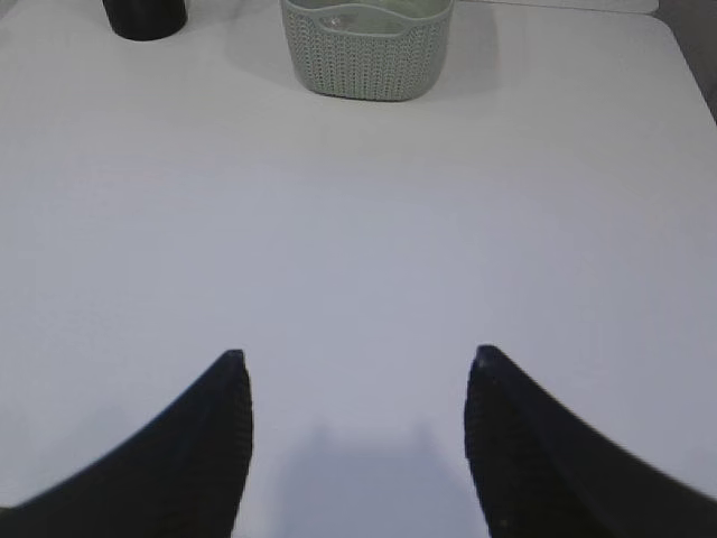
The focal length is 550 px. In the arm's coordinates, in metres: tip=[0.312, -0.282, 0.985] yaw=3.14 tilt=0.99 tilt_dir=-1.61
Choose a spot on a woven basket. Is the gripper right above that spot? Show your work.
Woven basket: pixel (365, 17)
Going straight down, the gripper lands at: (328, 505)
Error right in the picture: about 0.024 m
Error up in the picture: about 0.354 m
Picture right, in the arm's axes = (cos(yaw), sin(yaw)) = (cos(3.14), sin(3.14)) = (-1.000, 0.002)
Picture up, in the arm's axes = (-sin(yaw), cos(yaw)) = (-0.002, -1.000)
Move = error right * picture right + error up * picture up = 0.024 * (-1.000, 0.002) + 0.354 * (-0.002, -1.000) = (-0.025, -0.354) m
Target = tip + move = (0.312, -0.282) + (-0.025, -0.354) = (0.287, -0.636) m
Distance to move = sqrt((-0.025)^2 + (-0.354)^2) = 0.355 m
Lined up (within 0.02 m)? 0.355 >= 0.02, so no
